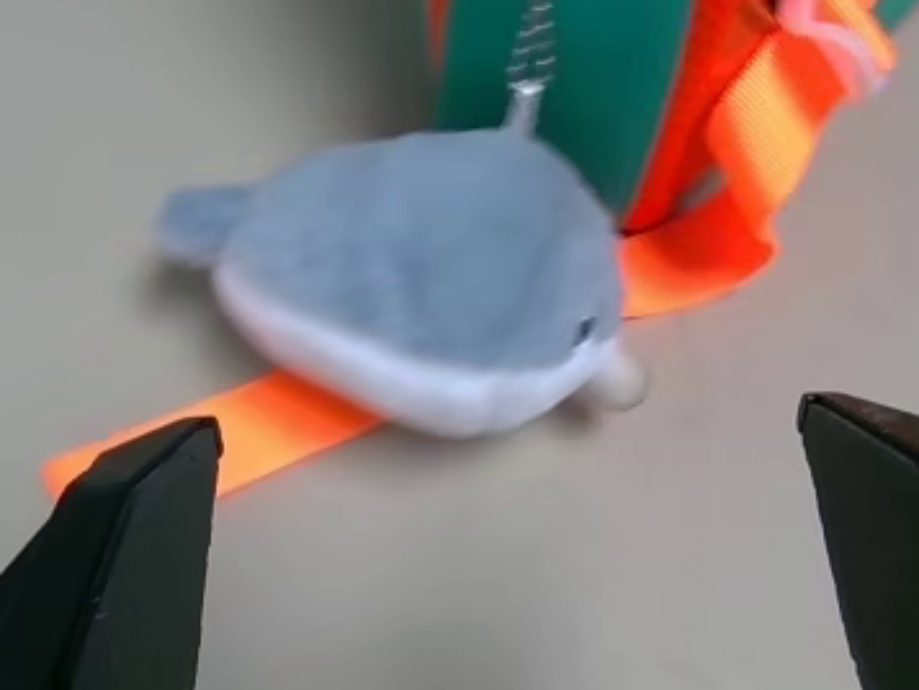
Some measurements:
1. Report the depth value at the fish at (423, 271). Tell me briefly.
Estimated at 20.9 centimetres.
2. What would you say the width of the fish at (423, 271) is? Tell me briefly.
Best guess: 8.0 centimetres.
